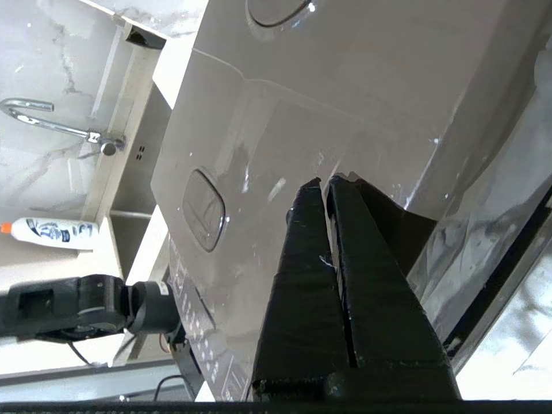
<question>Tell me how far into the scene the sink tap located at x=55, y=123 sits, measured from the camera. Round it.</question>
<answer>Maybe 1.28 meters.</answer>
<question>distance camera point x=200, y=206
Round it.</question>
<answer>I'd estimate 0.27 meters.</answer>
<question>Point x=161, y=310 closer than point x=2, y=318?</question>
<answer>No</answer>
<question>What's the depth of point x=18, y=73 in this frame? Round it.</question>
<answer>Point x=18, y=73 sits about 1.16 meters away.</answer>
